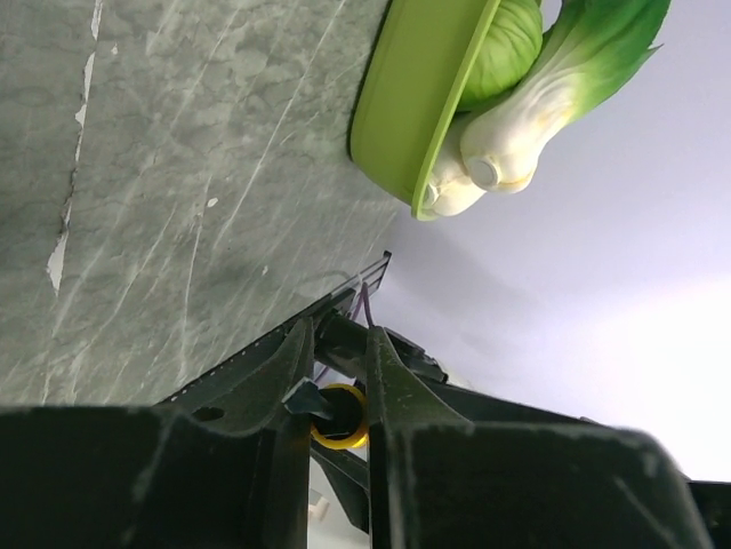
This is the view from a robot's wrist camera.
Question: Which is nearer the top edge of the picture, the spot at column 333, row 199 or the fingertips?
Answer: the spot at column 333, row 199

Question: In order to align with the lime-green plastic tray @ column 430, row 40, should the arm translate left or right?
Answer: right

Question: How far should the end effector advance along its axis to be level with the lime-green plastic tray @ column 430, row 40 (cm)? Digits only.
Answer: 24

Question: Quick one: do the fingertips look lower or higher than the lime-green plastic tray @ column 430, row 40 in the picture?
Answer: lower

